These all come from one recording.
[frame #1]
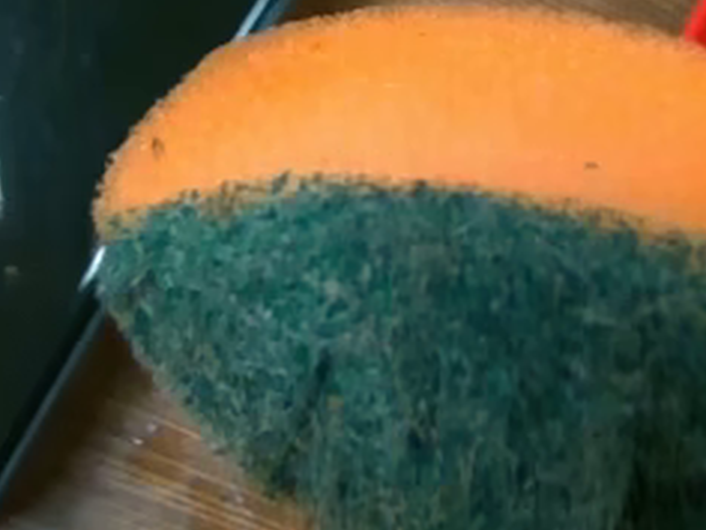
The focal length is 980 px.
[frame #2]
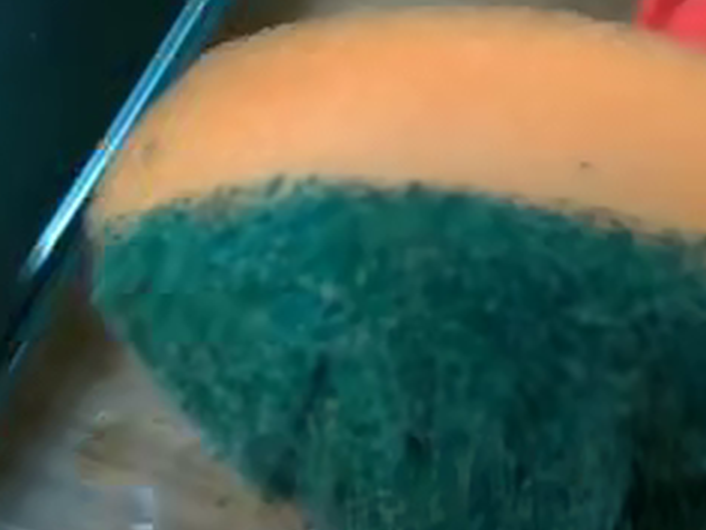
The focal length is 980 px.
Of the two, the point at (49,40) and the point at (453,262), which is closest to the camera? The point at (453,262)
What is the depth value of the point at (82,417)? 26.6 centimeters
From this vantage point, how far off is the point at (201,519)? 27.0 centimeters
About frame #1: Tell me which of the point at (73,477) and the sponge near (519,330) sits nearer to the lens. The sponge near (519,330)
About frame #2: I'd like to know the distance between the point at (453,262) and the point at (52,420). 22.6 centimeters
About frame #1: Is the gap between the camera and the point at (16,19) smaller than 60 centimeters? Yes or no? Yes
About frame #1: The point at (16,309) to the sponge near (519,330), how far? 22.2 centimeters
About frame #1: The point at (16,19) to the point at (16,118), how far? 2.6 centimeters
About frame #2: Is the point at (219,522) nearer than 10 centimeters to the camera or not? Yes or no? No
